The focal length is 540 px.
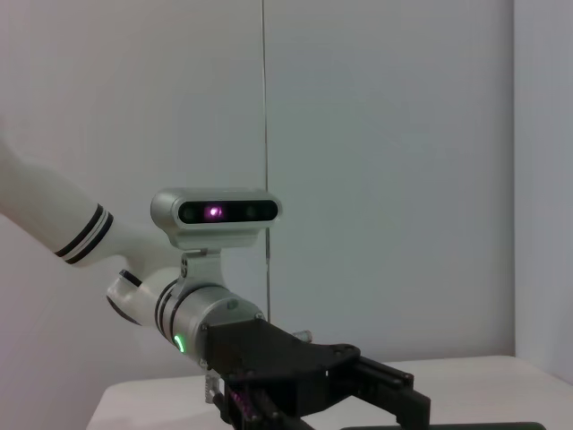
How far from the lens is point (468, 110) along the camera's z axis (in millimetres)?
789

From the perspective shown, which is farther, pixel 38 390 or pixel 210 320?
pixel 38 390

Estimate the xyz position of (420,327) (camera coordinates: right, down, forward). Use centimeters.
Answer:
(19.0, 16.6, 81.1)

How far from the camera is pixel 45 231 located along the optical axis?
42.3 cm

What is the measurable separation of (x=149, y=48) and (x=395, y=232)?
1.382 ft

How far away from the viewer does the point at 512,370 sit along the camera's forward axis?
0.78 meters

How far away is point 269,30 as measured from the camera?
2.393 ft

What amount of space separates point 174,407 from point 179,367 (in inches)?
4.43

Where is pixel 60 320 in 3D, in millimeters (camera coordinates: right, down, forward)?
(-307, 138, 724)

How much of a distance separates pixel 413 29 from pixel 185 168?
37.0 cm

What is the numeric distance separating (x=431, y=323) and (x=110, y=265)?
46.8cm

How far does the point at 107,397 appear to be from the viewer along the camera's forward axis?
0.68m

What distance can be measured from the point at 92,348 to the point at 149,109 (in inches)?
12.90

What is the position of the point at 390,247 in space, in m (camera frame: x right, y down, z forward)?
(0.143, 0.046, 0.791)

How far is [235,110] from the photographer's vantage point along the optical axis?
73.3 cm

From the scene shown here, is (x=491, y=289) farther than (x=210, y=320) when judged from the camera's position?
Yes

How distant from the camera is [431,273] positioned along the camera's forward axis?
80.6cm

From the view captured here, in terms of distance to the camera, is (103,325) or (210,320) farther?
(103,325)

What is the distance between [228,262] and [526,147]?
1.467 feet

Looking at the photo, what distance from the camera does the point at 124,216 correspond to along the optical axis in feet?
2.38

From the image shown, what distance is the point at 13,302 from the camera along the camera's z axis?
0.71 m
